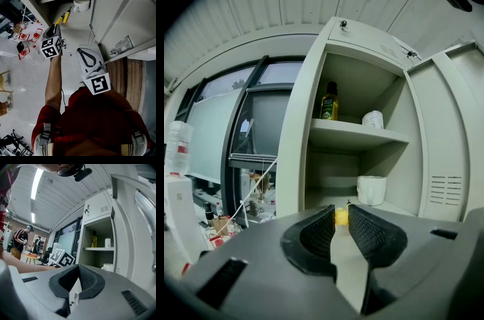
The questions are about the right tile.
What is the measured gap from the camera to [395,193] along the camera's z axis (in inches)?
9.38

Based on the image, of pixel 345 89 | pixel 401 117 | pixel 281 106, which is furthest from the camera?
pixel 281 106

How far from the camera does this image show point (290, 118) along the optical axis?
0.126 m

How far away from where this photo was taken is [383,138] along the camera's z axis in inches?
8.24

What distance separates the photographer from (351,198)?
32.9 cm

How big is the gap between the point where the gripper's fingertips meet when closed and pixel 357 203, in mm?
212

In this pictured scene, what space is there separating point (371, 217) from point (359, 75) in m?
0.390

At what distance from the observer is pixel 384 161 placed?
0.311 m

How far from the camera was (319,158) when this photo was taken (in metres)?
0.542

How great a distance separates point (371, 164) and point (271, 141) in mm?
1058

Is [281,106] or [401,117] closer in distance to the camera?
[401,117]

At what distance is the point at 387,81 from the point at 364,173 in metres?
0.440

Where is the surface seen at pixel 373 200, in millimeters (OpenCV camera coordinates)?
(148, 126, 253)

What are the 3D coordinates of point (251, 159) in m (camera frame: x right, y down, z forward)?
(-0.676, -0.002, 0.800)

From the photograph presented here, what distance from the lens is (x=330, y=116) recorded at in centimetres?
26.5

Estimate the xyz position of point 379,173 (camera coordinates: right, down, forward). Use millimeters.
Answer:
(221, 55, 334)

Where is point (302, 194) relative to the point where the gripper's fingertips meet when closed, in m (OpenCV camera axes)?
(-0.057, -0.002, 0.030)

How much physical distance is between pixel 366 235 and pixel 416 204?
21.3 centimetres

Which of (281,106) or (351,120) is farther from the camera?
(281,106)

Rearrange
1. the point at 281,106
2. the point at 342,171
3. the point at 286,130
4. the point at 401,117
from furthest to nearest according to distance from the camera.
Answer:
the point at 281,106 > the point at 342,171 > the point at 401,117 > the point at 286,130

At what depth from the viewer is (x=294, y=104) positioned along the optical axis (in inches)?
5.01

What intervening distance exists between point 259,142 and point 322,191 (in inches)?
40.42

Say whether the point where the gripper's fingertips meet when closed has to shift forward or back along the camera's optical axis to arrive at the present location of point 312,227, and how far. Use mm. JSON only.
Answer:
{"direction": "back", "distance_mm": 38}

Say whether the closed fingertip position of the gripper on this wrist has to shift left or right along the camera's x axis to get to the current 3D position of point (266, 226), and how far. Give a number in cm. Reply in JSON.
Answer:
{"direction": "left", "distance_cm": 7.3}

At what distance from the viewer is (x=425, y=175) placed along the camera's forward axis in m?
0.132

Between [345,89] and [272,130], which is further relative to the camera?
[272,130]

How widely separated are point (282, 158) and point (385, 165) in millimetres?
335
